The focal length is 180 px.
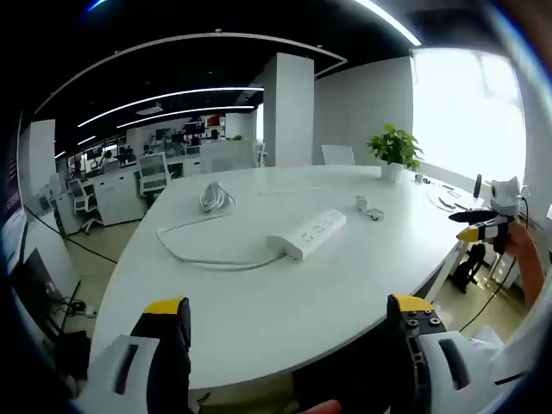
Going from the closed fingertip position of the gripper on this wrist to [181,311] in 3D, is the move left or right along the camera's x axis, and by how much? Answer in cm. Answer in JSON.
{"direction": "left", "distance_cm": 5.5}

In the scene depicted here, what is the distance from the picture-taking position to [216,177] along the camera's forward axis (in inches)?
39.55

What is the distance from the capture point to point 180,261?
1.030 ft

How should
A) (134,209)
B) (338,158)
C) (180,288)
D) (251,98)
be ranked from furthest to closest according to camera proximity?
(251,98), (134,209), (338,158), (180,288)

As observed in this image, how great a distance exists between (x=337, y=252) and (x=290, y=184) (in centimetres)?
53.4

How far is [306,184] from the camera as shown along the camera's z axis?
0.852 meters

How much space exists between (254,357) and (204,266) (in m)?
0.198

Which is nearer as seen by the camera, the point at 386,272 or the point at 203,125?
the point at 386,272

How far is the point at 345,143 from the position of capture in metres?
3.081

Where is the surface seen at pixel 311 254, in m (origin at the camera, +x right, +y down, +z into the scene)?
(0.053, 0.078, 0.351)

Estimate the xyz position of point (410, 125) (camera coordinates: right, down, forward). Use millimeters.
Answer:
(1718, -1226, 1841)

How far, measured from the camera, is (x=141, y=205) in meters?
2.062

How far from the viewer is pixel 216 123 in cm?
475.3

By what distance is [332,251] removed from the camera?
36.1 cm

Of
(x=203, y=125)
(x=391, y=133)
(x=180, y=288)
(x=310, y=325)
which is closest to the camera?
(x=310, y=325)

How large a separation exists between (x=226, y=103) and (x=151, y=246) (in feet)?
19.345

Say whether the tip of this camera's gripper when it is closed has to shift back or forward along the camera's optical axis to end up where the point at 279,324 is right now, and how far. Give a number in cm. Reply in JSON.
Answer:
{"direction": "forward", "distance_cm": 8.3}

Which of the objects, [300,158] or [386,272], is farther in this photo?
[300,158]

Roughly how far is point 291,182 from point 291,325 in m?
0.735

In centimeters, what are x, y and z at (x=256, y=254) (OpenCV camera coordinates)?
(-5.5, 7.8, 35.0)

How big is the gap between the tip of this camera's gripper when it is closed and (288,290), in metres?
0.157

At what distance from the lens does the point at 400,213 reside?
0.545 metres

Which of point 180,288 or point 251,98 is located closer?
point 180,288

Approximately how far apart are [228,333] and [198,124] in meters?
5.518

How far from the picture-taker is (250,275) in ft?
0.970

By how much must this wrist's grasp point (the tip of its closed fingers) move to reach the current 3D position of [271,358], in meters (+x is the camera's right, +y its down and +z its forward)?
(-0.013, 0.113, 0.037)

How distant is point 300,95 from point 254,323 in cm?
323.5
